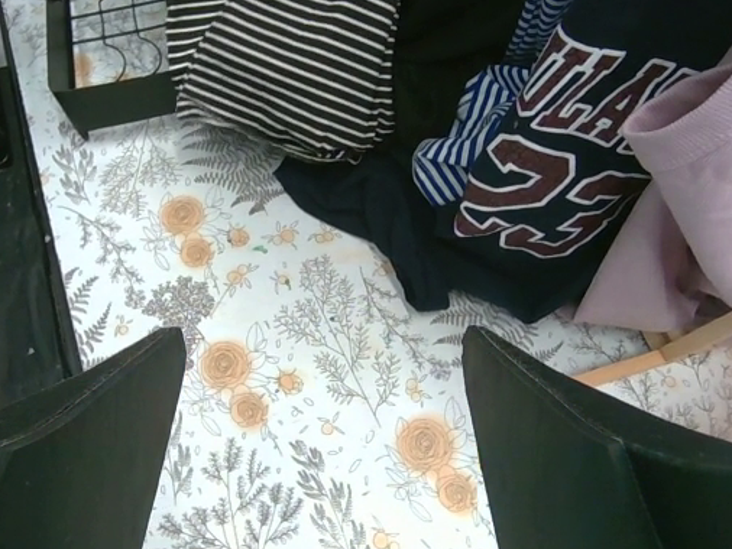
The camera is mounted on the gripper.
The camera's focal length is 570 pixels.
**How far does the camera sit from the spot at pixel <482, 244>?**
About 17.6 inches.

**How far does the camera sit from the spot at pixel <55, 494>?**
About 3.0 inches.

**what is distance of the spot at pixel <515, 422> to the camera**
About 4.3 inches.

**Camera distance of the spot at pixel <81, 247>?**
About 19.1 inches.

**Could you check which is nearer to the camera, the spot at pixel <554, 146> or the spot at pixel <287, 390>?**
The spot at pixel <554, 146>.

